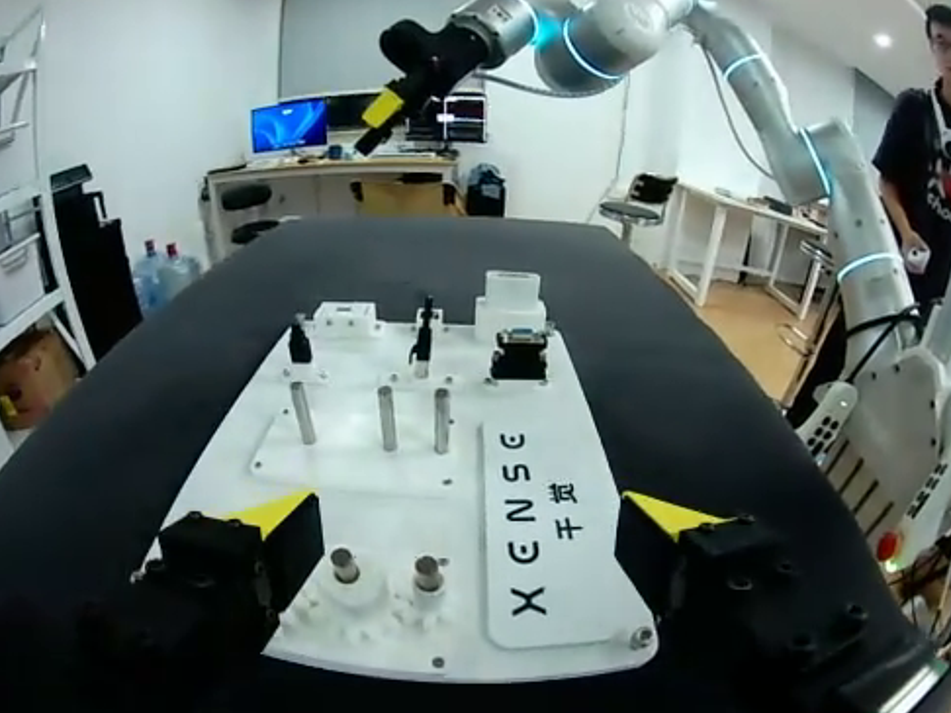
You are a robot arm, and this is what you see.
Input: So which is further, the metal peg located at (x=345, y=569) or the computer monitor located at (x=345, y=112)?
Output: the computer monitor
